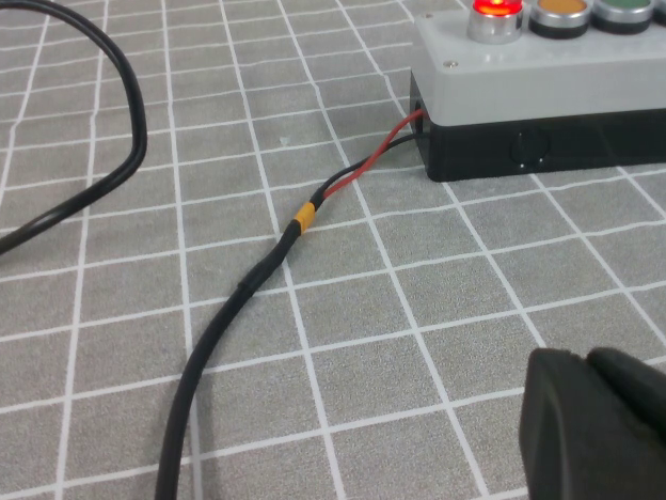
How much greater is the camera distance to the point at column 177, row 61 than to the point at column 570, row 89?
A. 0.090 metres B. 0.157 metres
B
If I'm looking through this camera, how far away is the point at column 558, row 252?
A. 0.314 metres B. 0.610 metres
A
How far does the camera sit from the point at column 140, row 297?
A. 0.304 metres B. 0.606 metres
A
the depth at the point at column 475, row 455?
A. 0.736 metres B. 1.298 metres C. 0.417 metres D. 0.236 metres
D
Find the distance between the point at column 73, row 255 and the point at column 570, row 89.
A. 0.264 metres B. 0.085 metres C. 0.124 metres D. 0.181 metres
A
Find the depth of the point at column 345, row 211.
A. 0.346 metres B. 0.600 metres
A
